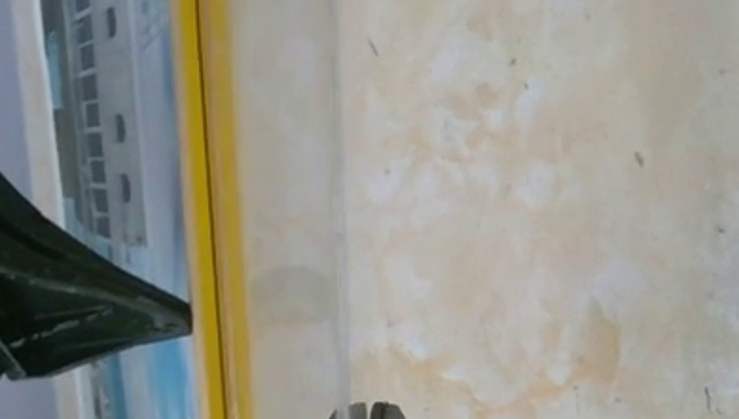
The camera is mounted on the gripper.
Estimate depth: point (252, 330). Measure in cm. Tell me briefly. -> From where the picture was taken, point (252, 330) is about 37.0 centimeters away.
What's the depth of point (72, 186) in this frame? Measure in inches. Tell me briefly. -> Point (72, 186) is at a depth of 23.8 inches.
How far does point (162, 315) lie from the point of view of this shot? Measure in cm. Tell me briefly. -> The estimated depth of point (162, 315) from the camera is 37.0 centimeters.
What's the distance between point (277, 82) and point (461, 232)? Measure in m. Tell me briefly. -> A straight line from point (277, 82) to point (461, 232) would be 0.125 meters long.
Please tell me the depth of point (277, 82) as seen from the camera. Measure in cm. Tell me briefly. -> From where the picture was taken, point (277, 82) is about 33.1 centimeters away.
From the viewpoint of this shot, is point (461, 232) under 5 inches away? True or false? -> False
